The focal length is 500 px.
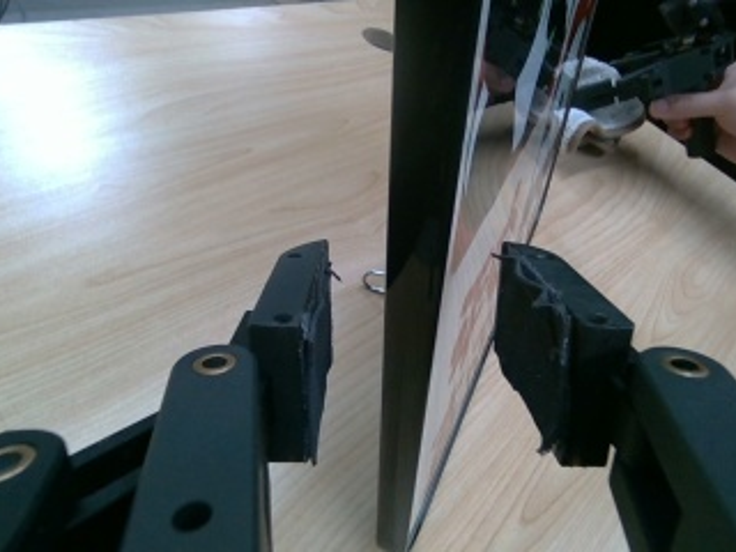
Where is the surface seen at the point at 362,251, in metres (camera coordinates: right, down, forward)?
(-0.004, -0.016, 0.324)

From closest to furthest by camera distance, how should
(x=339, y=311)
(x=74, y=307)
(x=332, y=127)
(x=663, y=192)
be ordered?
(x=74, y=307) < (x=339, y=311) < (x=332, y=127) < (x=663, y=192)

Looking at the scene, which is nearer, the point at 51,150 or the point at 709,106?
the point at 51,150

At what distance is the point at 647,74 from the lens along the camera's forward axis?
0.444 m

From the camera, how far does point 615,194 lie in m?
0.469

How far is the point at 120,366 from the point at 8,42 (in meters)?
0.281

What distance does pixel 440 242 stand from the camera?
89 mm

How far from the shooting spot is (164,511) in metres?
0.049

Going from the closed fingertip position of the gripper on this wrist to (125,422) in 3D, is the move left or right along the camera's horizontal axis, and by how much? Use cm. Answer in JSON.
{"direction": "left", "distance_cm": 11.5}

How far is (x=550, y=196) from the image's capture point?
1.422ft

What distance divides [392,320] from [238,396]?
1.67 inches

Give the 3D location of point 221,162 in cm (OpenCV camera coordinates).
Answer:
(-9.9, -7.7, 33.8)

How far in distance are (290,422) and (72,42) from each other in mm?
412

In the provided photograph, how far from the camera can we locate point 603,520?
10.00 inches

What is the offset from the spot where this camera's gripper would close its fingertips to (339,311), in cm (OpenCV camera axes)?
(-2.6, 1.9, 17.6)

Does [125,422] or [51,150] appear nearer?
[125,422]

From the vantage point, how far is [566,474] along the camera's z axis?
0.263 m

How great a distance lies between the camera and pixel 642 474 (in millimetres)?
72

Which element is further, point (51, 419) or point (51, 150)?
point (51, 150)

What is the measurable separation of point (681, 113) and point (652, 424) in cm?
49.2

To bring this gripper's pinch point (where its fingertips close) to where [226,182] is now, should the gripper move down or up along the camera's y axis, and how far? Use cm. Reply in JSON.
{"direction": "up", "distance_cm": 6.3}

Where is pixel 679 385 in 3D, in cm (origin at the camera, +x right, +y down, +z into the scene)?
(4.1, 1.5, 6.6)

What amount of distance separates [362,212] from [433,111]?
0.272 metres

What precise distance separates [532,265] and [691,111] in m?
0.464

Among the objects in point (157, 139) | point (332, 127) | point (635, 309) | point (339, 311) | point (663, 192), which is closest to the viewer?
point (339, 311)

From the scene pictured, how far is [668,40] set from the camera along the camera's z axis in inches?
17.89

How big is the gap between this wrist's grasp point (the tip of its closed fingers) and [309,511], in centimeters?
14.8
